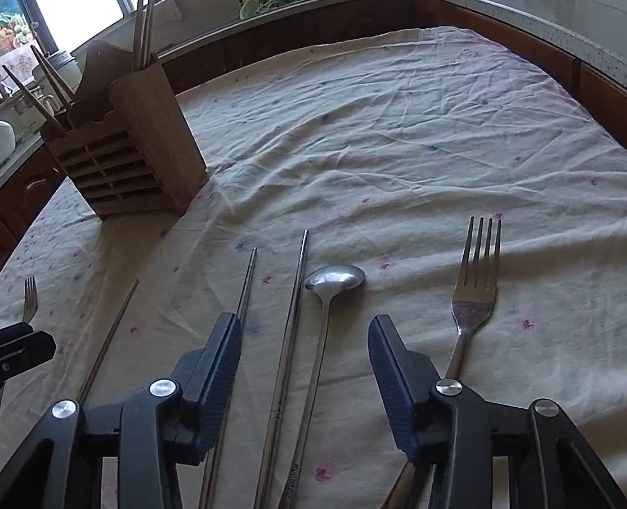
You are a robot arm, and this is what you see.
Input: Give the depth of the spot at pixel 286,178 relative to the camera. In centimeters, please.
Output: 29.5 cm.
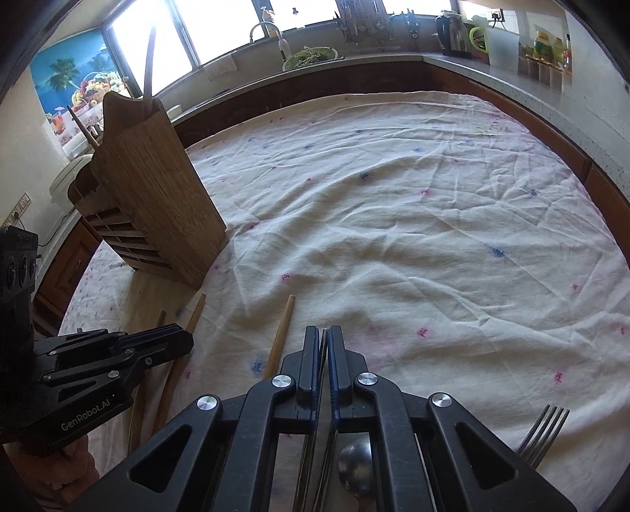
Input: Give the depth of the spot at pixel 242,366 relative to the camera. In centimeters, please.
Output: 13.5 cm.
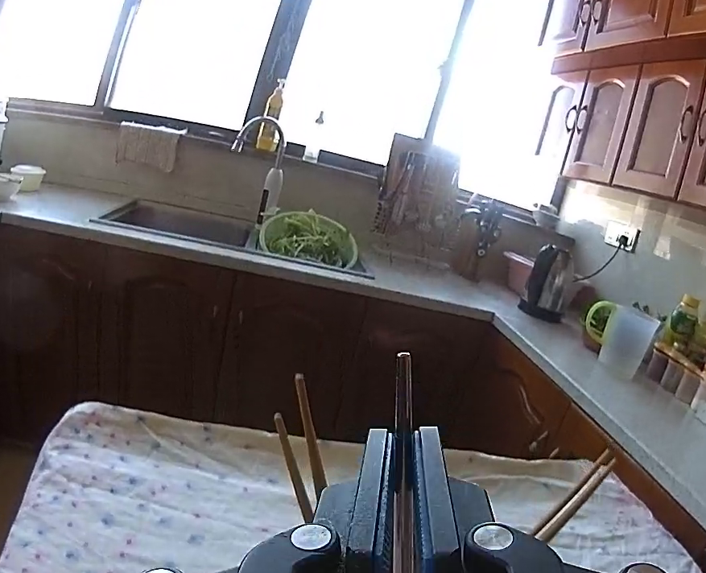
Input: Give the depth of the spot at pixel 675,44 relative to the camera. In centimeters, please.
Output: 100.8 cm.
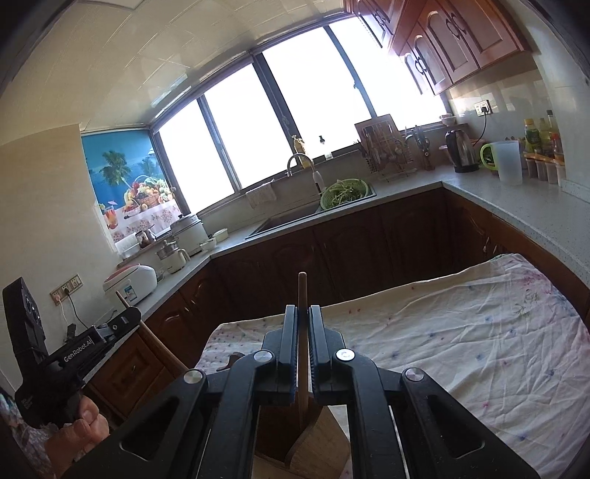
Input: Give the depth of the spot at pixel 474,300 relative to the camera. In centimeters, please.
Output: 32.0 cm.
